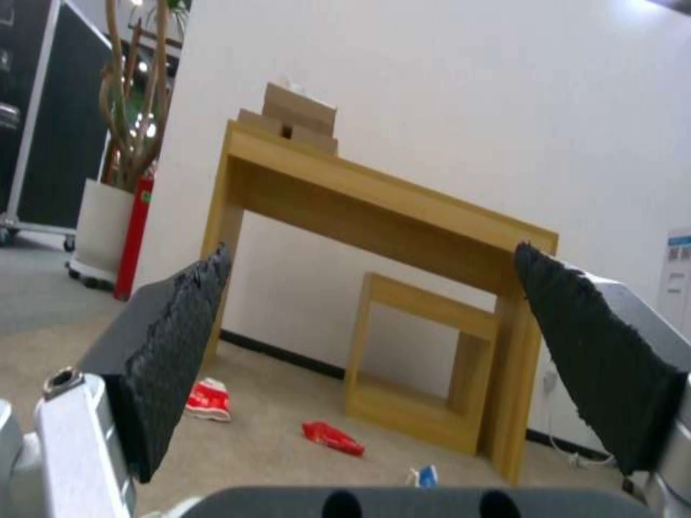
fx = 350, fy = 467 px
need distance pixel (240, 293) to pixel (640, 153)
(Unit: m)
Approx. 2.44 m.
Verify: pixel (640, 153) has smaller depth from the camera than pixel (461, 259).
No.
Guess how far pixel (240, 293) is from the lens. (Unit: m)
Approx. 1.93 m.
